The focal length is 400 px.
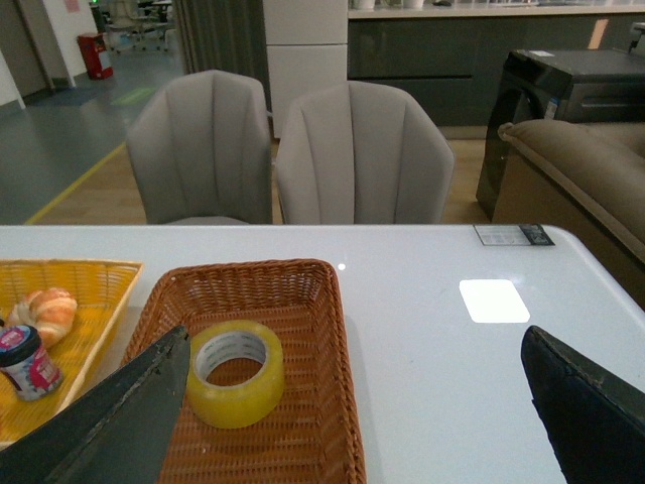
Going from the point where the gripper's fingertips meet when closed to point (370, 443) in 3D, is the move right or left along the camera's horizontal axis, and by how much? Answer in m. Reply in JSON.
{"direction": "right", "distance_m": 0.043}

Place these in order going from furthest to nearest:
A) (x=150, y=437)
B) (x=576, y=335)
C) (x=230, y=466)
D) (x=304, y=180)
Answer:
(x=304, y=180)
(x=576, y=335)
(x=230, y=466)
(x=150, y=437)

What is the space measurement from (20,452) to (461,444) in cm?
45.4

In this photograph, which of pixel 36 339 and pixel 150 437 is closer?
pixel 150 437

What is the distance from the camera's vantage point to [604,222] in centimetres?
102.0

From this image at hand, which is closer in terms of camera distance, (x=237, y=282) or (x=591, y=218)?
(x=237, y=282)

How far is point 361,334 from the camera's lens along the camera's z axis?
1.812 feet

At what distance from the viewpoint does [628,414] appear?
0.069 m

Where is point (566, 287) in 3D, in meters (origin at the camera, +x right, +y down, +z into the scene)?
(0.402, 0.068, 0.655)

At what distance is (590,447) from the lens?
3.05 inches

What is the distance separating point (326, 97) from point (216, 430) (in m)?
0.805

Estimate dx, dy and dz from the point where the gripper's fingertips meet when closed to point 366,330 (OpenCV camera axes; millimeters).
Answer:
(53, 94, 460)

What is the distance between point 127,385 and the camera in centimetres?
7.5

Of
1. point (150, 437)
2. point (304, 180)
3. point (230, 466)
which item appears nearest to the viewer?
point (150, 437)

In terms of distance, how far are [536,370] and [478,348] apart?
49.2 centimetres

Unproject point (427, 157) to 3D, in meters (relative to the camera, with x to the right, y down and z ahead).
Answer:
(0.263, -0.223, 1.007)

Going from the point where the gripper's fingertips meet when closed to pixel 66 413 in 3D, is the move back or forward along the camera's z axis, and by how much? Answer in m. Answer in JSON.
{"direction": "back", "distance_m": 0.032}

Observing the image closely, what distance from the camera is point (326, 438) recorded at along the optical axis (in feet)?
1.335

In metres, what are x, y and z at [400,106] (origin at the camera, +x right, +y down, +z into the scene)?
(0.196, -0.354, 1.010)

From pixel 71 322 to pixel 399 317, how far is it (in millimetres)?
454

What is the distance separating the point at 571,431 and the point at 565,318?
60.8cm

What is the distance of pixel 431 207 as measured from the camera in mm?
1047

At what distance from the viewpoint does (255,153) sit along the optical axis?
114.7 centimetres

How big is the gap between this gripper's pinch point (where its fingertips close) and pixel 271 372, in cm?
35.5

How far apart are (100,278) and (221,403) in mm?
319

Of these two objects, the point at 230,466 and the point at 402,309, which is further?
the point at 402,309

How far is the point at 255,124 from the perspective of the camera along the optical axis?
1110 millimetres
